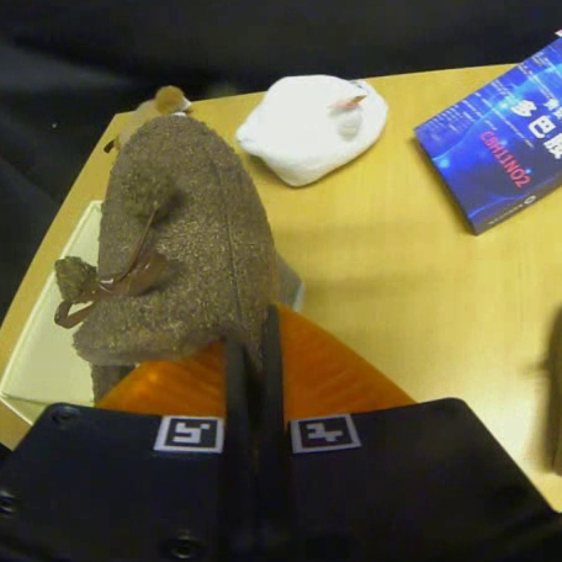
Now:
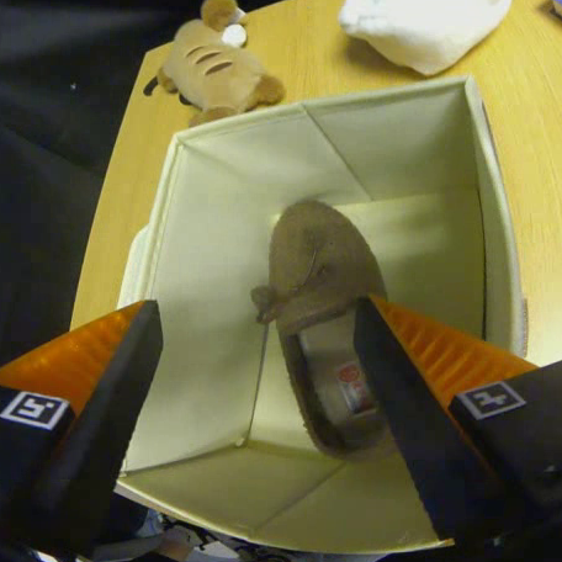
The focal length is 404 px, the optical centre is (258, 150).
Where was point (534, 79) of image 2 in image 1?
[376, 200]
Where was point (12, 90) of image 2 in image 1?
[4, 118]
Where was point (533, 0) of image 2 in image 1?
[406, 132]
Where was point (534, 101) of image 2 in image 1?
[367, 218]
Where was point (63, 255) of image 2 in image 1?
[13, 264]
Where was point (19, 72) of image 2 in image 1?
[11, 104]
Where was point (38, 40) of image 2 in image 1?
[32, 82]
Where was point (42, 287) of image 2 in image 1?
out of view
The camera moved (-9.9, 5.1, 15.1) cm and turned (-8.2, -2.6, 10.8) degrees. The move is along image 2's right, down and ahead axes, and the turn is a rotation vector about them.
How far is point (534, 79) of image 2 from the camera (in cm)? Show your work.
In image 1: (376, 200)
Lens distortion: too large to triangulate
Estimated depth ≈ 32.5 cm
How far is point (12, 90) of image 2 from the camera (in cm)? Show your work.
In image 1: (4, 118)
Lens distortion: too large to triangulate
Estimated depth ≈ 79.8 cm
